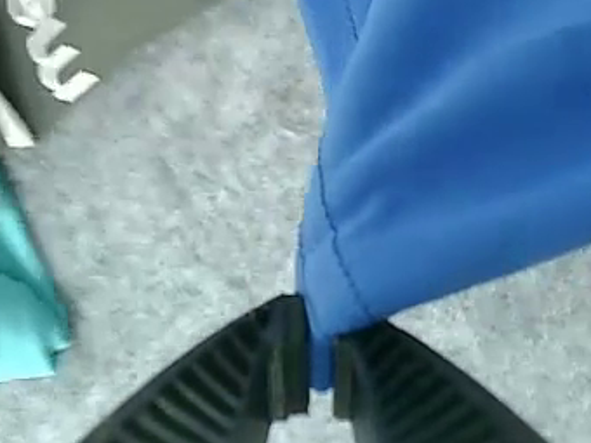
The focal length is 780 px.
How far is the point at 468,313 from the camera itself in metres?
0.198

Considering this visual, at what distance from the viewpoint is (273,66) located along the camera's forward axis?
20.7 cm

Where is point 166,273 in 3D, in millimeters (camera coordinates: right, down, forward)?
(-37, 15, 229)

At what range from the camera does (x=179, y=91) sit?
0.715 feet

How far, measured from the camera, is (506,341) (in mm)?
195

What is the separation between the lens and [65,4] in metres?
0.216

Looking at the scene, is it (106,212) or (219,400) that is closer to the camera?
(219,400)

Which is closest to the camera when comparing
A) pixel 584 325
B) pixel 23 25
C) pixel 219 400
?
pixel 219 400

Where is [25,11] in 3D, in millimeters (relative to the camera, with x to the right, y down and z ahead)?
(-74, -58, 220)

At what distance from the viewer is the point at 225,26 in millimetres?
210

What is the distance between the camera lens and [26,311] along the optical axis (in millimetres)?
233

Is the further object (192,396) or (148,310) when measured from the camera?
(148,310)

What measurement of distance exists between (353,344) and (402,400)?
0.057 feet

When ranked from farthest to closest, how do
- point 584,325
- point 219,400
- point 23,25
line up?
point 23,25 → point 584,325 → point 219,400

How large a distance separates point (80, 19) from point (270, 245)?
0.260ft

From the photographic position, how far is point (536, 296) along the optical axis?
0.625 ft

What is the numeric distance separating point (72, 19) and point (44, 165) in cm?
4.6

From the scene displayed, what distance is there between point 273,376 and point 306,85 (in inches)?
4.09

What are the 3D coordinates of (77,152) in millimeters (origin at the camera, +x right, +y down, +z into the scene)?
(-63, -20, 233)

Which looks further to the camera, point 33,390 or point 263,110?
point 33,390

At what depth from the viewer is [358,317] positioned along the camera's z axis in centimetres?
13.0

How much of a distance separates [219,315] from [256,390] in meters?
0.113

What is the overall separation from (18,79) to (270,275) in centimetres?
8.9
